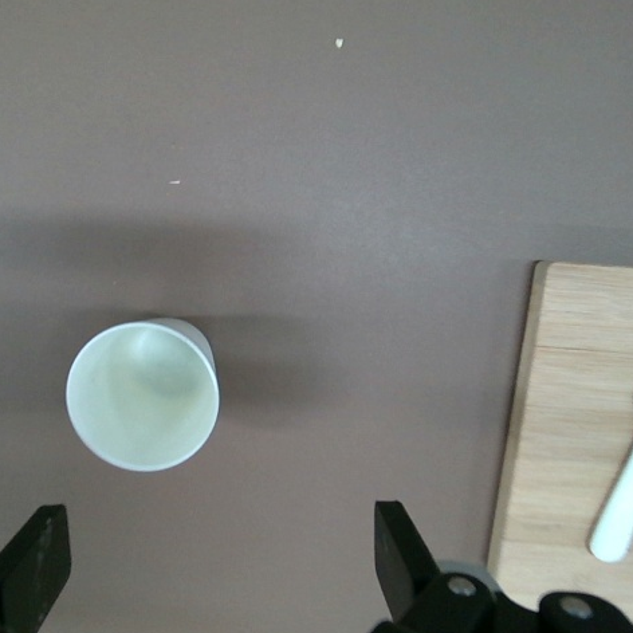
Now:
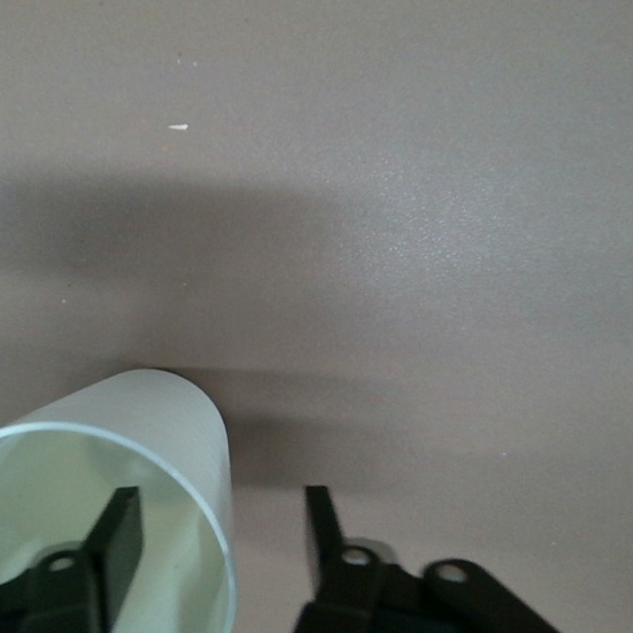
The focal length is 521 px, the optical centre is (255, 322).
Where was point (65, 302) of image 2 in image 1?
[116, 283]
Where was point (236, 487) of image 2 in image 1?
[220, 385]
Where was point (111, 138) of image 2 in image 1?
[139, 190]
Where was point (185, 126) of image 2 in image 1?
[179, 181]
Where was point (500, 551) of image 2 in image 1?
[375, 412]
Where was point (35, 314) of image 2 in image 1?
[99, 291]
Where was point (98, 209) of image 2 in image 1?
[133, 230]
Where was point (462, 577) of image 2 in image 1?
on the gripper
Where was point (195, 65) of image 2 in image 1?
[182, 148]
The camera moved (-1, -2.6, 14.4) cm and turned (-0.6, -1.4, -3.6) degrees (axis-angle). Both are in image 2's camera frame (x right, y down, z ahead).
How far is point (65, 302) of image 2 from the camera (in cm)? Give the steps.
In image 1: (116, 283)
Lens distortion: small
With the camera's turn undone = (116, 283) rotated by (0.6, 1.4, 3.6) degrees = (132, 270)
Shift in x = 132 − 65 = 67 px
Pixels from centre = 132 − 255 = -123 px
Depth = (focal length × move right − pixels from centre × move ahead) ÷ shift = (521 × (-1) − (-123) × 14.4) ÷ 67 = (-521 − (-1771.2)) ÷ 67 = 1250.2 ÷ 67 = 18.7 cm
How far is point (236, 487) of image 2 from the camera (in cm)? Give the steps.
In image 1: (220, 385)
Lens distortion: small
With the camera's turn undone = (220, 385) rotated by (0.6, 1.4, 3.6) degrees = (229, 377)
Shift in y = 377 − 487 = -110 px
Pixels from centre = 377 − 322 = 55 px
Depth = (focal length × move down − pixels from centre × move ahead) ÷ shift = (521 × (-2.6) − 55 × 14.4) ÷ (-110) = (-1354.6 − 792) ÷ (-110) = -2146.6 ÷ (-110) = 19.5 cm
